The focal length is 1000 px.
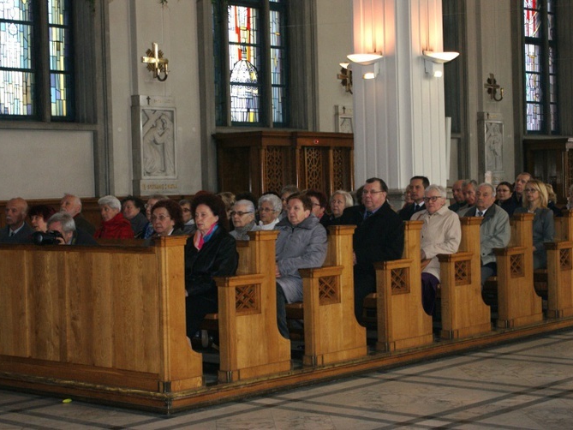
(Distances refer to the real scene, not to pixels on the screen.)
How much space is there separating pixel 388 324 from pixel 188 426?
212 cm

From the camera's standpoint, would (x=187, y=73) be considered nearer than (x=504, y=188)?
No

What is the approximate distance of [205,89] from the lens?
14.3 m

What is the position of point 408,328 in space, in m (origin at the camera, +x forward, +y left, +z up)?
(7.15, -0.88, -0.81)

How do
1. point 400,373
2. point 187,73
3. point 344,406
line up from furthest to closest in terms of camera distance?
point 187,73 > point 400,373 > point 344,406

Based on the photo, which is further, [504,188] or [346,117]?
[346,117]

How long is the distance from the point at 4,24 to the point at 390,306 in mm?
7808

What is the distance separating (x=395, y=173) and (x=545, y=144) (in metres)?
8.78

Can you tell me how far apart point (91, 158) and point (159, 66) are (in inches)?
61.5

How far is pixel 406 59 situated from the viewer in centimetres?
1031

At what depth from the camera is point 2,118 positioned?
12.7 m

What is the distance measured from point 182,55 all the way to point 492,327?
7.51m

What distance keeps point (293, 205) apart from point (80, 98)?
7.01 m

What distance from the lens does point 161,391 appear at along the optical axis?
5.63 m

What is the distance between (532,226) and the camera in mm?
8514

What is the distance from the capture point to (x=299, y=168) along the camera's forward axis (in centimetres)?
1417

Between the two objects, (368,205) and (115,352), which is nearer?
(115,352)

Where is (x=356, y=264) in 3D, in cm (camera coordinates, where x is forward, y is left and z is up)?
(726, -51, -36)

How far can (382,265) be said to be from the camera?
22.6ft

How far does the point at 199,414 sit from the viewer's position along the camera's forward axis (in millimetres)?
5573

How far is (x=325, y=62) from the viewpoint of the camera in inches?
619

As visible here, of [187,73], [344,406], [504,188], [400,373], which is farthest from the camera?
[187,73]

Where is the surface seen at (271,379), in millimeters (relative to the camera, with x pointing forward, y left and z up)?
(6156, 90, -1014)
